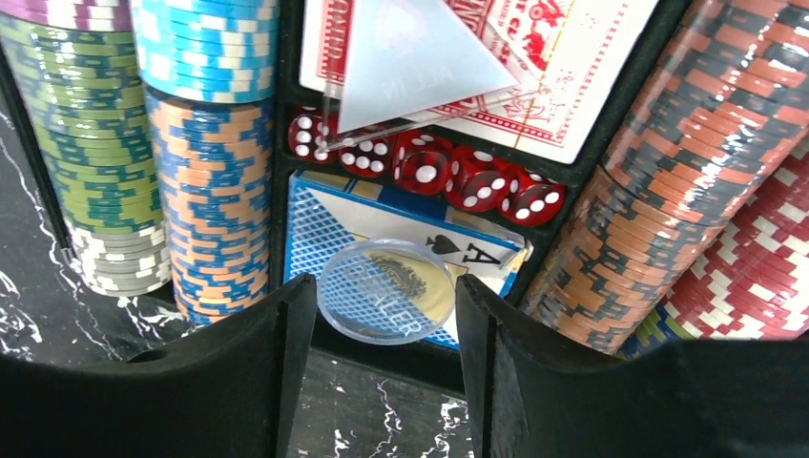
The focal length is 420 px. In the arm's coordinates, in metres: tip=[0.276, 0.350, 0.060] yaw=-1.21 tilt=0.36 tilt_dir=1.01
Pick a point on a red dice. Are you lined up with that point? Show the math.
Red dice: pixel (423, 152)
Going straight down, the gripper lands at: (390, 264)
Error right in the image ≈ 0.011 m
Error up in the image ≈ 0.045 m
Image right, in the arm's axes = (cos(yaw), sin(yaw)) = (cos(-1.21), sin(-1.21)) = (0.353, -0.936)
Image up, in the arm's axes = (-sin(yaw), cos(yaw)) = (0.936, 0.353)
Move = error right × image right + error up × image up = 0.011 × (0.353, -0.936) + 0.045 × (0.936, 0.353) = (0.046, 0.006) m
Goal = tip + move = (0.276, 0.350) + (0.046, 0.006) = (0.322, 0.356) m
Distance to move = √(0.046² + 0.006²) = 0.046 m
Lined up (within 0.02 m)? 0.046 ≥ 0.02, so no
